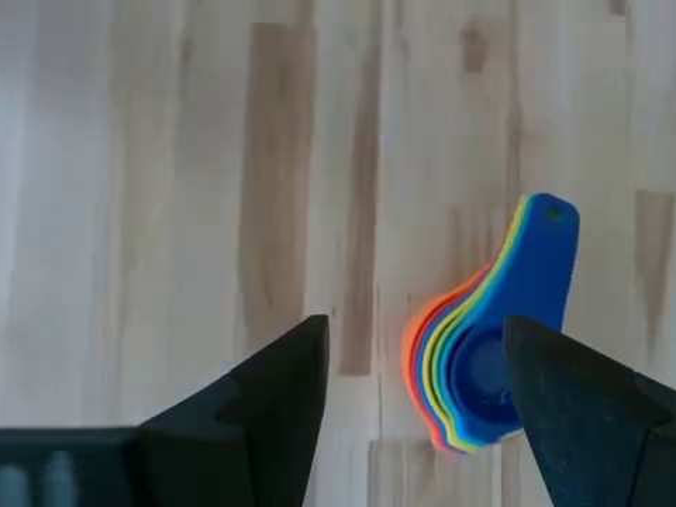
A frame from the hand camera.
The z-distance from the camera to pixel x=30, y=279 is 29.6 centimetres.
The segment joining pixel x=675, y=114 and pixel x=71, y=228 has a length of 41.9 centimetres.
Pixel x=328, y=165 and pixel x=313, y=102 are 4.4 centimetres apart.
